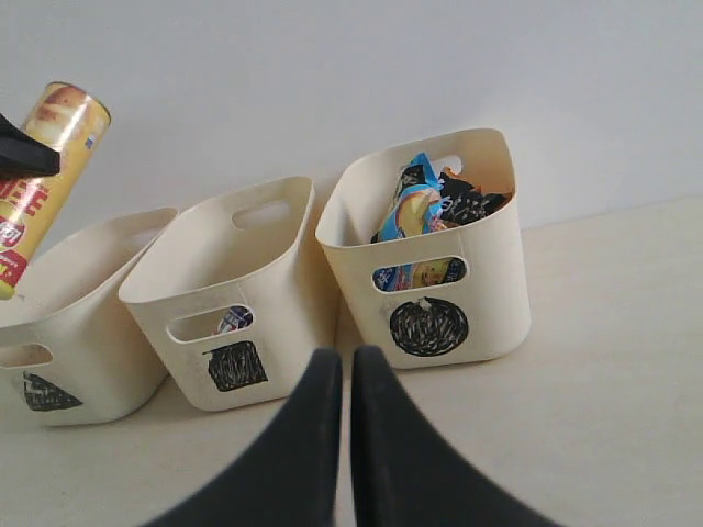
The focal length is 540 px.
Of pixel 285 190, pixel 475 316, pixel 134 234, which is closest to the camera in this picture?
pixel 475 316

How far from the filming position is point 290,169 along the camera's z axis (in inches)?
26.71

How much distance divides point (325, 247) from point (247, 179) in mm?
270

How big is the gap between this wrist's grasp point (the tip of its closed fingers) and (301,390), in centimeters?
2.8

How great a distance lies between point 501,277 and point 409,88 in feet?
0.870

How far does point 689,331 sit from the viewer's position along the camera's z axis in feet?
1.460

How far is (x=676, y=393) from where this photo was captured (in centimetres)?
39.5

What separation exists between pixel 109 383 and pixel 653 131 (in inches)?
24.98

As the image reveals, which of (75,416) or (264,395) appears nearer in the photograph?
(264,395)

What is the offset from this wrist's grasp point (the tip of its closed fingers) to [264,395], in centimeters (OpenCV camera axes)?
(-8.0, 11.7, 39.8)

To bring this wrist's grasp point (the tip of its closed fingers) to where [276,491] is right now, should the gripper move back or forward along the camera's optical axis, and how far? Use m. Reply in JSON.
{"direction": "back", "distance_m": 0.055}

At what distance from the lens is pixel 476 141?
60.9cm

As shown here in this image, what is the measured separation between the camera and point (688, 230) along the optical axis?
0.569 metres

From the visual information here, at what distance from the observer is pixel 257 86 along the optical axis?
63.3 centimetres

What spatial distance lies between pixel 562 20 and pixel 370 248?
32.9 cm

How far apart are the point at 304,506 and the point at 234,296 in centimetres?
41.0

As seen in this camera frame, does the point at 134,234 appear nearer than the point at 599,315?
No

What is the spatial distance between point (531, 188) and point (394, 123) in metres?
0.180

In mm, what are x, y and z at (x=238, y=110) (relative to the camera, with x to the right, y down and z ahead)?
(-132, -156, 651)

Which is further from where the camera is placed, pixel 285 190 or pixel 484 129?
pixel 285 190

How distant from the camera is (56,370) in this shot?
541 mm

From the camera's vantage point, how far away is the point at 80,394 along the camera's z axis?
1.817 feet

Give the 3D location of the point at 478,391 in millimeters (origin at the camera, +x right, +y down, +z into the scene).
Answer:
(108, 127, 454)

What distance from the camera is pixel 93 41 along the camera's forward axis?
2.081ft

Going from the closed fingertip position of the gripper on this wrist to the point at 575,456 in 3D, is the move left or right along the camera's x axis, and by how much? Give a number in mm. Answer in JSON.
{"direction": "right", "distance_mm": 156}

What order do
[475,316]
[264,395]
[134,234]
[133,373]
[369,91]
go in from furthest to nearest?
[134,234] → [369,91] → [133,373] → [264,395] → [475,316]

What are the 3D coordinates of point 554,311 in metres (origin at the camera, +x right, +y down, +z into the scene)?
(0.195, 0.068, 0.519)
